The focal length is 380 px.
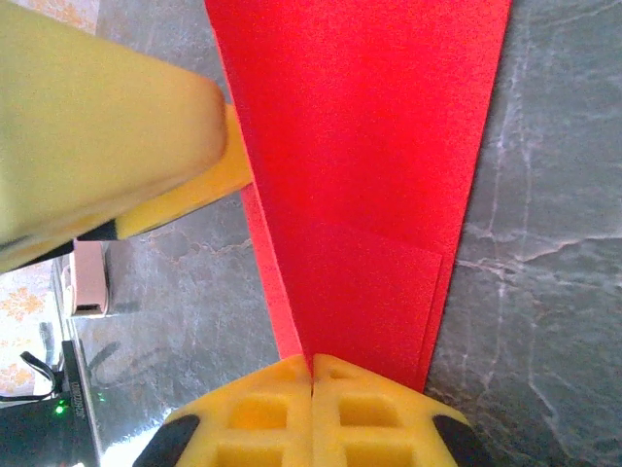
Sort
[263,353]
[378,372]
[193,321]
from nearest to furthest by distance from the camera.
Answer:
[378,372] < [263,353] < [193,321]

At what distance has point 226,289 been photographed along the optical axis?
157 mm

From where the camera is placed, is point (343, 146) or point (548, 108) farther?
point (343, 146)

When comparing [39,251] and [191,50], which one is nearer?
[39,251]

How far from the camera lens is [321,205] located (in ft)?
0.349

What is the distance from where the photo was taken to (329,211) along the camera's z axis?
0.104 m

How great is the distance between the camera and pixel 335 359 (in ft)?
0.282

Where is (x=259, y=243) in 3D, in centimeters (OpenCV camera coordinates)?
(-2.0, 0.5, 13.9)

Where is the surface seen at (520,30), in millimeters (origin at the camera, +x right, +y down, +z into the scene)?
(40, -39, 74)

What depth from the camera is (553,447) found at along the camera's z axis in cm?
6.5

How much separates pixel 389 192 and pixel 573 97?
0.040 metres

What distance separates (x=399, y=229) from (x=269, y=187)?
0.043 meters

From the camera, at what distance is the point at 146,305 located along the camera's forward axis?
23.4 centimetres

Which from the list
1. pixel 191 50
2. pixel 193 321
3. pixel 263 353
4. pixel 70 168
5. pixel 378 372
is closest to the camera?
pixel 70 168

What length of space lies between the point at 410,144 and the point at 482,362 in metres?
0.049

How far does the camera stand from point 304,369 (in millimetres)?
81

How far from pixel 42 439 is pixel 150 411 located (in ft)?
0.642

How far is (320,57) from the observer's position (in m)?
0.107

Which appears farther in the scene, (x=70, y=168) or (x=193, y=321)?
(x=193, y=321)

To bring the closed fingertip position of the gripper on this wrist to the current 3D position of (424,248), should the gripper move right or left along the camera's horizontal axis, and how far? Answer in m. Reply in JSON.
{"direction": "right", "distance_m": 0.024}

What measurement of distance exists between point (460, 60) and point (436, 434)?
0.073 m

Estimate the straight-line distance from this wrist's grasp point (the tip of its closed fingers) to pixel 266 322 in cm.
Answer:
4.4

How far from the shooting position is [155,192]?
69 mm

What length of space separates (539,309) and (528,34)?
0.172 ft

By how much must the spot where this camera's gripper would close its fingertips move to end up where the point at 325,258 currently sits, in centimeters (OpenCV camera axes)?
(0.2, -2.8, 1.1)

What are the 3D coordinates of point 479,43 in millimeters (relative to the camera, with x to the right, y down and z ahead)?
(34, -39, 78)

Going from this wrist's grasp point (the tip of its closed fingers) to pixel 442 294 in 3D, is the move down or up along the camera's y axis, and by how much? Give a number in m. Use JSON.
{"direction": "up", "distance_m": 0.021}
